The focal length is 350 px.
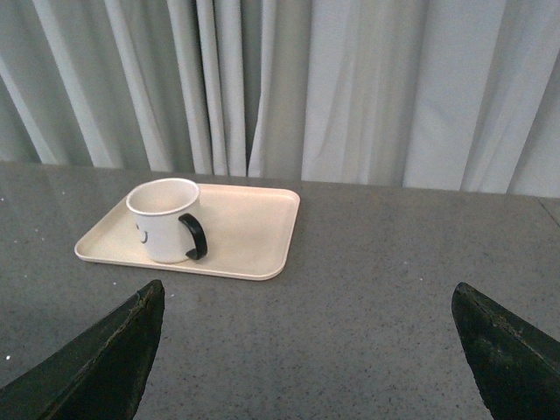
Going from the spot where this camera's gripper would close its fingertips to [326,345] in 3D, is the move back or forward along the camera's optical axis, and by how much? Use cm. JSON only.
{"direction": "forward", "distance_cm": 26.6}

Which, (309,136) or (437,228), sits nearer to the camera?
(437,228)

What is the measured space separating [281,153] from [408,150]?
0.235 meters

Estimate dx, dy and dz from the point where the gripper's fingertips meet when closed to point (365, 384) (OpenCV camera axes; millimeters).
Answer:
(73, 140, 229)

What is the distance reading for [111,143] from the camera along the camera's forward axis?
728mm

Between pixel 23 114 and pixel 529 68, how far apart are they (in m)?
0.904

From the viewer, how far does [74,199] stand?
25.18 inches

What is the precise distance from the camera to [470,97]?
1.727ft

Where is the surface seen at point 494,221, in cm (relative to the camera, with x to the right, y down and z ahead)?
(34.5, 1.2, 55.7)

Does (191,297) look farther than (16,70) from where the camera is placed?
No

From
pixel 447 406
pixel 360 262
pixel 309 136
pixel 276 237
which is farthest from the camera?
pixel 309 136

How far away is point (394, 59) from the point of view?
1.776ft

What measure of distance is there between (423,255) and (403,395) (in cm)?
21.8

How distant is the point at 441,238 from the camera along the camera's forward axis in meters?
0.520

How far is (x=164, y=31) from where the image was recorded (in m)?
0.592

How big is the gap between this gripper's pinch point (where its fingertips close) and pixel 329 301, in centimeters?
33.2

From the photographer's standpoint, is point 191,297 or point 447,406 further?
point 191,297

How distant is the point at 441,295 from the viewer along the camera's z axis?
423 millimetres

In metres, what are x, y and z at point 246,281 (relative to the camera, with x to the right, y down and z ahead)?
(-0.044, 0.087, 0.449)

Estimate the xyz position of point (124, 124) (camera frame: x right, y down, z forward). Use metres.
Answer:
(-0.323, -0.186, 0.718)

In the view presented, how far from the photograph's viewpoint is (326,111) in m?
0.582

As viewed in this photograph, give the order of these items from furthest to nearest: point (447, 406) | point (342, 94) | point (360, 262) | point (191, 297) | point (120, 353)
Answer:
1. point (342, 94)
2. point (360, 262)
3. point (191, 297)
4. point (447, 406)
5. point (120, 353)

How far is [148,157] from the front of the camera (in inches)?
28.56

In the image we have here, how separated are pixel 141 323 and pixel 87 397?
0.020 meters

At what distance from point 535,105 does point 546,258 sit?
22.6 cm

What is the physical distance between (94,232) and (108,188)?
164 mm

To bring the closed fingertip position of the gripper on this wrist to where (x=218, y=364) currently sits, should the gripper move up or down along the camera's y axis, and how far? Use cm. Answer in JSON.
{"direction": "down", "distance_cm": 12.9}
